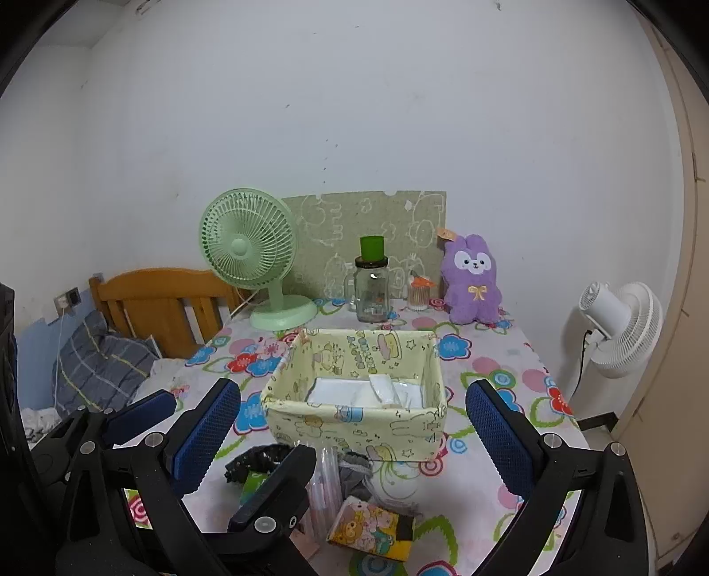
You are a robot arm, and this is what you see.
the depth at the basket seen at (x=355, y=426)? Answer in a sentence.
The camera sees the basket seen at (x=355, y=426) at a depth of 25.8 cm.
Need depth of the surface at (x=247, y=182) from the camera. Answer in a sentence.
The depth of the surface at (x=247, y=182) is 65.1 cm.
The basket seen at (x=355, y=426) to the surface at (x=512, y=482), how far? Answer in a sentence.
The straight-line distance between the basket seen at (x=355, y=426) and the surface at (x=512, y=482) is 21.3 cm.
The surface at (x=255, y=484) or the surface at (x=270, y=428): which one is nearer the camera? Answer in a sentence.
Depth-wise, of the surface at (x=255, y=484) and the surface at (x=270, y=428), the nearer is the surface at (x=255, y=484).
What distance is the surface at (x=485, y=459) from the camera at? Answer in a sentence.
The camera's distance to the surface at (x=485, y=459) comes out to 26.4 cm.
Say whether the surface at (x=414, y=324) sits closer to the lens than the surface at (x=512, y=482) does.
no
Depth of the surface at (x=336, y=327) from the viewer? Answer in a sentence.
The picture puts the surface at (x=336, y=327) at a depth of 60.4 cm.
